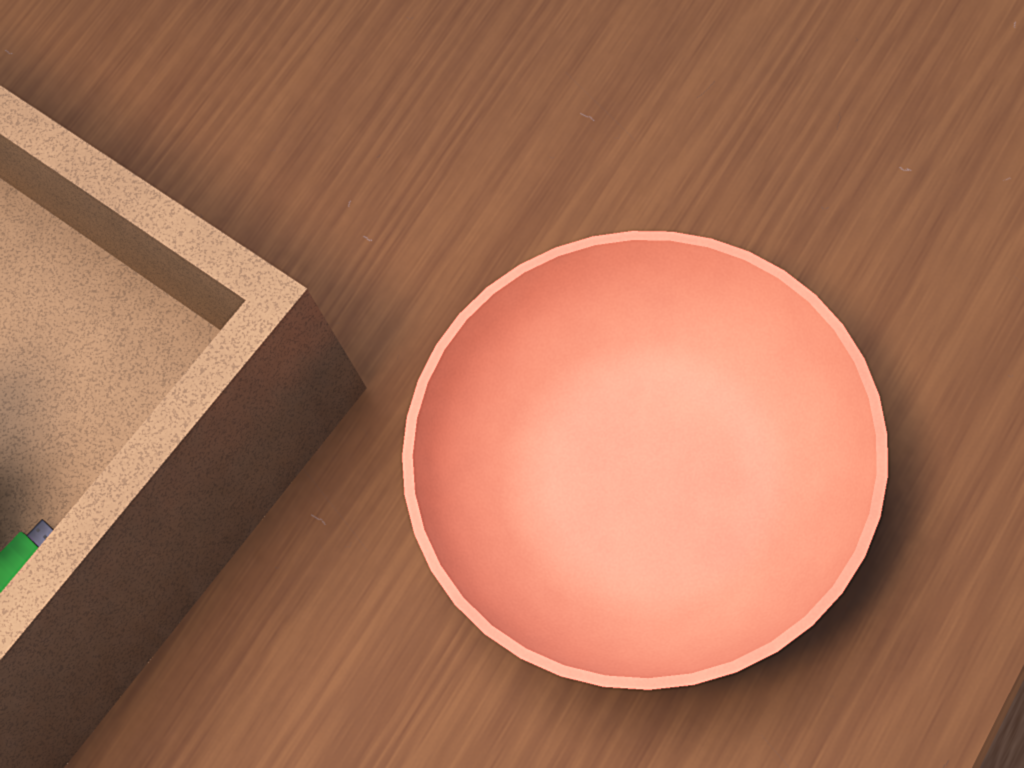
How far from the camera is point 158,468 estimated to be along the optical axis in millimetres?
378

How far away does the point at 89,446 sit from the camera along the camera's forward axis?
1.517ft

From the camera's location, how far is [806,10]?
49.3 centimetres

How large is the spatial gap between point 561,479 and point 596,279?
0.063 m

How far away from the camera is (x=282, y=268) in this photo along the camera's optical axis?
481mm

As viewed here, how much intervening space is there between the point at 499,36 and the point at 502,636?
0.738 ft

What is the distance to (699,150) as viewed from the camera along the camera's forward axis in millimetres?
478

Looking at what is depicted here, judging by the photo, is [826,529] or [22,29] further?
[22,29]

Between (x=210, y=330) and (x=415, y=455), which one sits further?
(x=210, y=330)

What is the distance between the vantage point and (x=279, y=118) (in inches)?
19.84

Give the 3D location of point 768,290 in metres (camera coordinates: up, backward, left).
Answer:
(0.028, -0.423, -0.076)

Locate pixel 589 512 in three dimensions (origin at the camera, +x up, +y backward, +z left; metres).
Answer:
(-0.039, -0.432, -0.024)

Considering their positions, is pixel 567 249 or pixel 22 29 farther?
pixel 22 29

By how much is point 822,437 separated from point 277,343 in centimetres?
16.1

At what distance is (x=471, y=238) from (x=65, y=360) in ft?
0.466

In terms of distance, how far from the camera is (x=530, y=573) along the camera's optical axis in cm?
42.2

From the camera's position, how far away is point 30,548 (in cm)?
44.6
